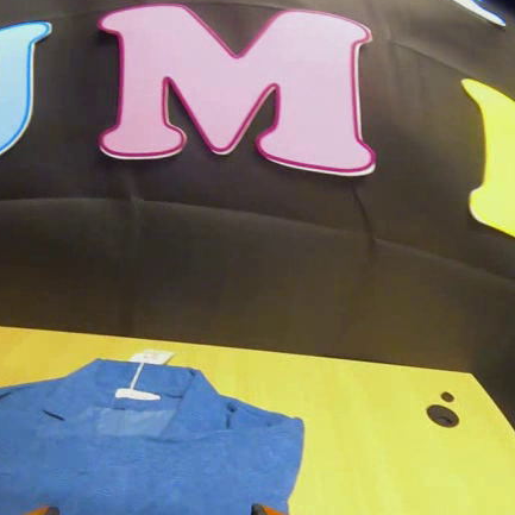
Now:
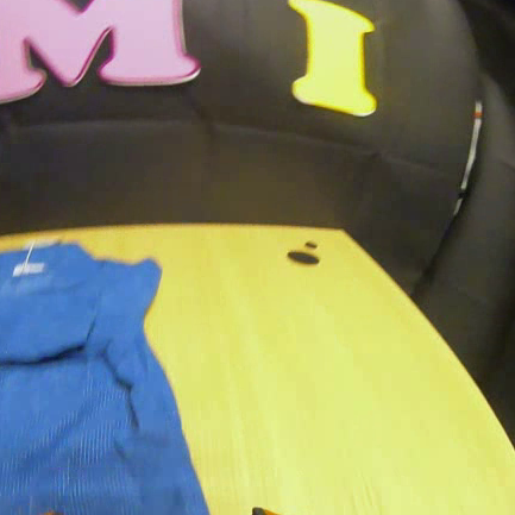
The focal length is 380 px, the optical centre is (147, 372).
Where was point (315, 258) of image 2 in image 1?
[454, 417]
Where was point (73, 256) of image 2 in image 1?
[194, 388]
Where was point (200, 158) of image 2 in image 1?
[355, 279]
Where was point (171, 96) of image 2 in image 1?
[337, 192]
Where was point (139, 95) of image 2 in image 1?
[299, 184]
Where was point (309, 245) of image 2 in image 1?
[446, 397]
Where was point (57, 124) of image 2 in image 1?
[192, 205]
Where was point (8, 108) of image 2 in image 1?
[134, 171]
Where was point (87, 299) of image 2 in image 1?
[216, 463]
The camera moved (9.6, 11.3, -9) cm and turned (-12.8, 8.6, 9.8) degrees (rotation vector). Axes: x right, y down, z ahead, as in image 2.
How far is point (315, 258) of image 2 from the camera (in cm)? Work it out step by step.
In image 1: (454, 417)
Lens distortion: too large to triangulate
Depth ~ 55.1 cm
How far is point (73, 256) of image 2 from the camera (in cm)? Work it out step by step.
In image 1: (194, 388)
Lens distortion: too large to triangulate
Depth ~ 56.7 cm
